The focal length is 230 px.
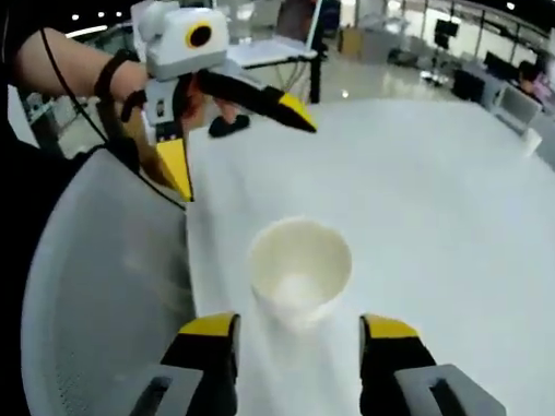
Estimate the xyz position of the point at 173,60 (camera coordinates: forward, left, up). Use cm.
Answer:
(16.1, 9.6, 13.1)

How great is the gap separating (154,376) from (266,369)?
177 millimetres

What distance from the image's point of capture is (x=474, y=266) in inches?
9.18

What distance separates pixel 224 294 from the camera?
25.3 centimetres

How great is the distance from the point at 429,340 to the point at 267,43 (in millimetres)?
855

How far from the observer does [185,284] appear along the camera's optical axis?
0.281 meters

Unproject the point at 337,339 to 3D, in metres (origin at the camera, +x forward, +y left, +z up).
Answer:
(0.206, -0.059, -0.135)

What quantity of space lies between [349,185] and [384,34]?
4986mm

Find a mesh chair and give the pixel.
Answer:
[99, 309]

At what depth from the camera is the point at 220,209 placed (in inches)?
13.64

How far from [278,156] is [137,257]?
298mm

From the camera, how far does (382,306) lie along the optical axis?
0.735 ft

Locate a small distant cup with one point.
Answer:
(530, 141)

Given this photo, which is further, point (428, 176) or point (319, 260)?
point (428, 176)

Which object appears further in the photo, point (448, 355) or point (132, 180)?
point (132, 180)

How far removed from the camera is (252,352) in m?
0.205

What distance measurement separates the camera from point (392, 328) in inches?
3.28

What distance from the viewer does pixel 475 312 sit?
19.0 centimetres

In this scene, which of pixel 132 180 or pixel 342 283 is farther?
pixel 132 180
